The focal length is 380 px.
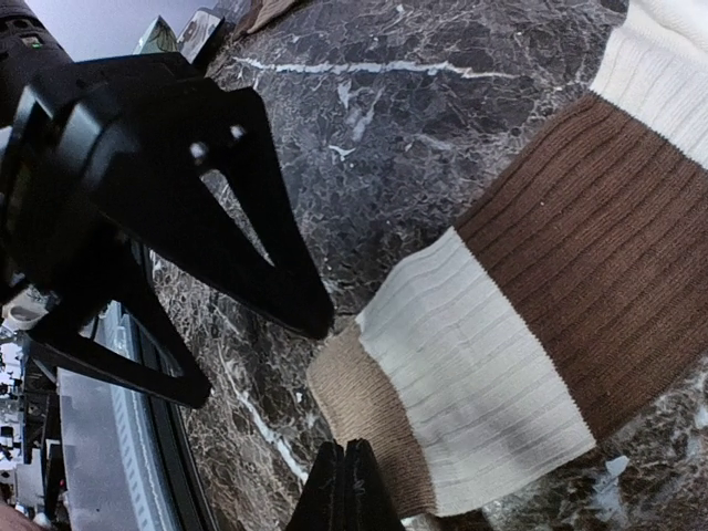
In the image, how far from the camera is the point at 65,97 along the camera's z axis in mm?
61

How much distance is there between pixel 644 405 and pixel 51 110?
150mm

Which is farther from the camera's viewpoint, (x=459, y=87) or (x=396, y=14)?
(x=396, y=14)

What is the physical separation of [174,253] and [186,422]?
165mm

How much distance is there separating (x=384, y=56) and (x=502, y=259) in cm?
11.8

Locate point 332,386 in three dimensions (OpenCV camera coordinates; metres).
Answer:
(-0.004, 0.040, 0.123)

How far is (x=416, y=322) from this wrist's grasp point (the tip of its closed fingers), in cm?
4.4

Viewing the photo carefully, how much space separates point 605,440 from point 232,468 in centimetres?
16.0

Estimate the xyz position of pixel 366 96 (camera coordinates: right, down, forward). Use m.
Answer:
(0.011, -0.078, 0.162)

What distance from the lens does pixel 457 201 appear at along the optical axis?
0.118 m

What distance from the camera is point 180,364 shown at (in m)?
0.143

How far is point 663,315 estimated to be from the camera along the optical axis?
0.215 ft

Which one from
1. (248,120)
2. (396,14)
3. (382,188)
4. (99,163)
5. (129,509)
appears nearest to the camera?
(99,163)

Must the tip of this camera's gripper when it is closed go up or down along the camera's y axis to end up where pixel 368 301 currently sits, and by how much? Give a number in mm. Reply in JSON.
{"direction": "up", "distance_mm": 39}

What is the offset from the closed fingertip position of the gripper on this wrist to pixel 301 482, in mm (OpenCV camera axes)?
(-17, 34, 39)

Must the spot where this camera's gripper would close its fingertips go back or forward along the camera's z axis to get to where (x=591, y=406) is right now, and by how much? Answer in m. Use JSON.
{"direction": "back", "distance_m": 0.021}

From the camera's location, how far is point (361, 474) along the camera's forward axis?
0.244 feet

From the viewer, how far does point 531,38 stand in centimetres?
11.0

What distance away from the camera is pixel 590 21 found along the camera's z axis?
0.094 m

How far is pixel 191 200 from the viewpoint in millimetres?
82

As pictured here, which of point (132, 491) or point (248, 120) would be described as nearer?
point (248, 120)

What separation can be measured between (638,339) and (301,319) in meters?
0.091

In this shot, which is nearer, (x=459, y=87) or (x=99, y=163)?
(x=99, y=163)

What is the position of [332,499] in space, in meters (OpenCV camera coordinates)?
(-0.002, 0.047, 0.066)

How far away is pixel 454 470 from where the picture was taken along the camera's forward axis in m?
0.091

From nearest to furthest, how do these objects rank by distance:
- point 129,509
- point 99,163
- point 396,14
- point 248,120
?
1. point 99,163
2. point 248,120
3. point 396,14
4. point 129,509

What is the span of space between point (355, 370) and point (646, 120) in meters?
0.117
